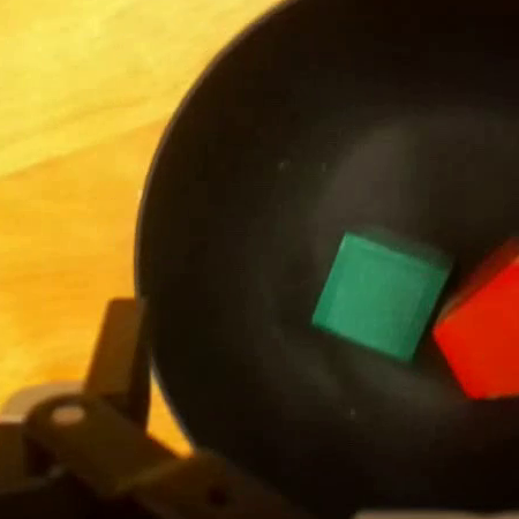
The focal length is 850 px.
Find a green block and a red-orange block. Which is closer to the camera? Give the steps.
Green block: pixel (378, 300), depth ≈ 26.2 cm
Red-orange block: pixel (512, 333), depth ≈ 21.7 cm
Compare the depths: 21.7 < 26.2
Closer: red-orange block
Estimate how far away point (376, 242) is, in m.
0.26
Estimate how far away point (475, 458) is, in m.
0.27
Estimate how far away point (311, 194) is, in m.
0.28
